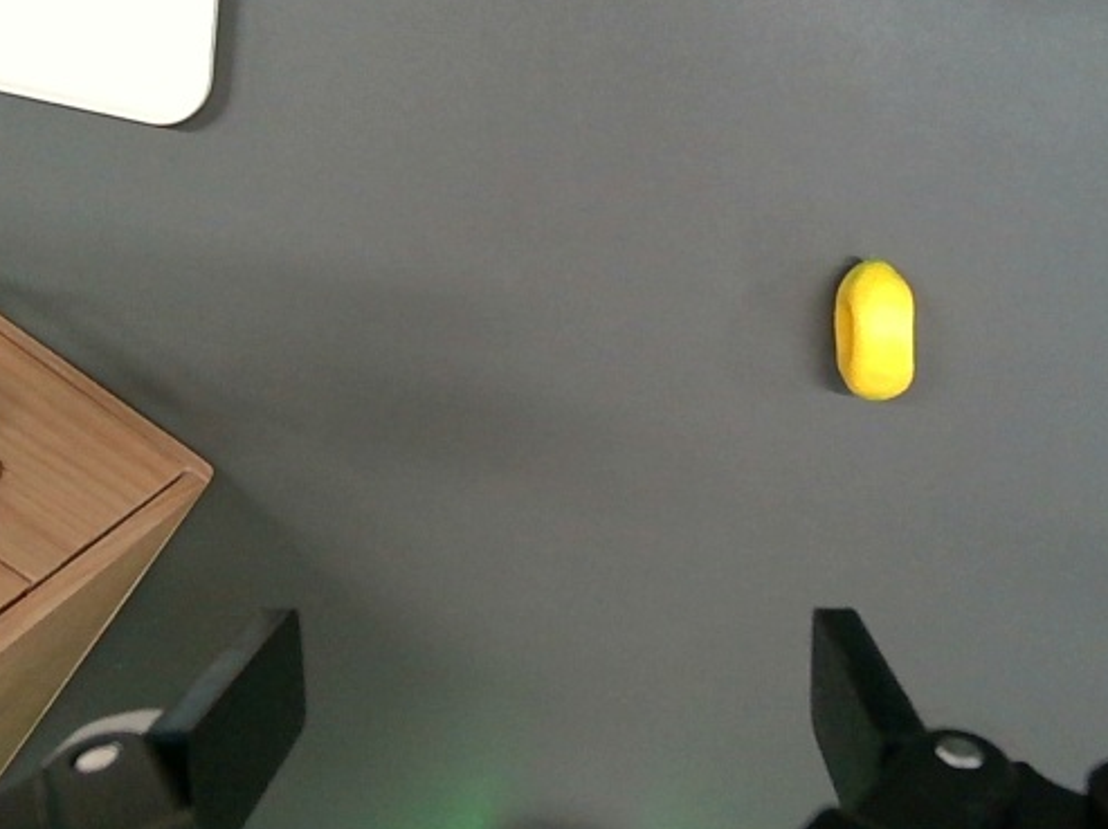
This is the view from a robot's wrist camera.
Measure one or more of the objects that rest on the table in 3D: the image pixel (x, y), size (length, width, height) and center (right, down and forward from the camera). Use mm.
yellow oblong object: [875, 304]; [76, 42, 51]; [186, -53, 503] mm

